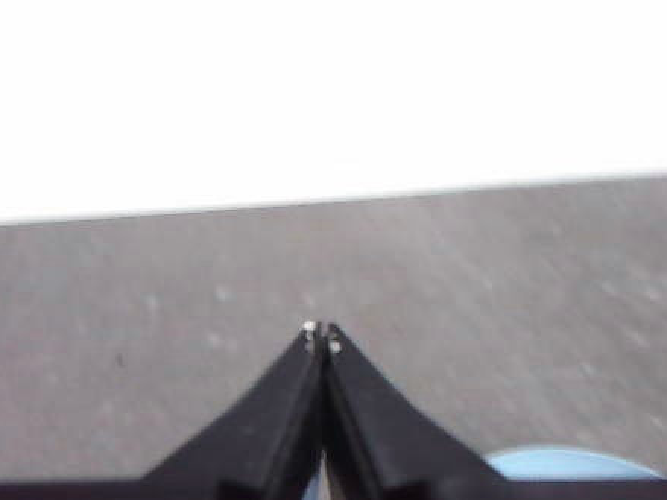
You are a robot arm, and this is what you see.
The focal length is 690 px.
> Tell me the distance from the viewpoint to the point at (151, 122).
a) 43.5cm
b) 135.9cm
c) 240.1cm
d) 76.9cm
d
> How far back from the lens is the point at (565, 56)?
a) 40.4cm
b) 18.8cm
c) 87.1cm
c
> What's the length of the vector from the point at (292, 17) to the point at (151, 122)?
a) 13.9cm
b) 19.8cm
b
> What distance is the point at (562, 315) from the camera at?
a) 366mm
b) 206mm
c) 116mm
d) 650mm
d
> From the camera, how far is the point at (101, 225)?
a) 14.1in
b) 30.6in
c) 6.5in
b
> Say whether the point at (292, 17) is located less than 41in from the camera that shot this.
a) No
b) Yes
b
